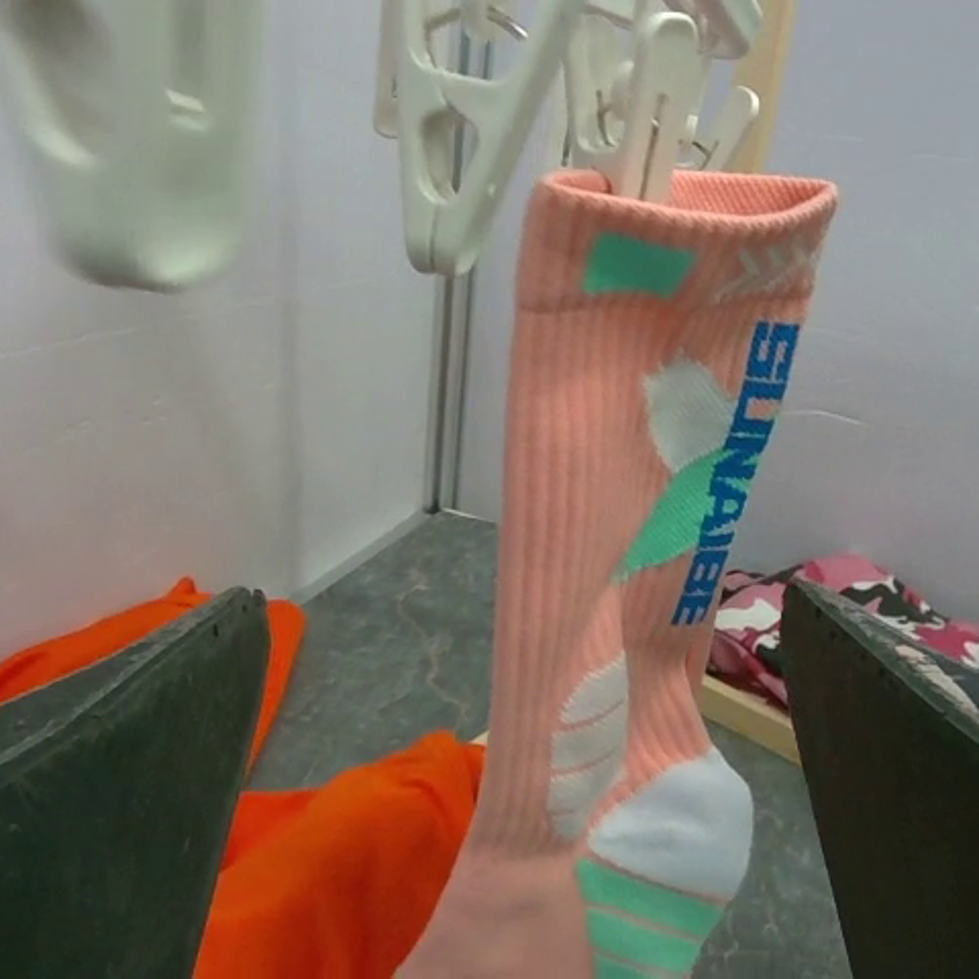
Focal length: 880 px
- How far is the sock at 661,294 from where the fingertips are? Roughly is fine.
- Estimated at 0.08m.
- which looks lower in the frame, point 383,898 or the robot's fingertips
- Point 383,898 is lower in the frame.
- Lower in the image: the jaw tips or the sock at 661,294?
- In the image, the jaw tips appear lower than the sock at 661,294.
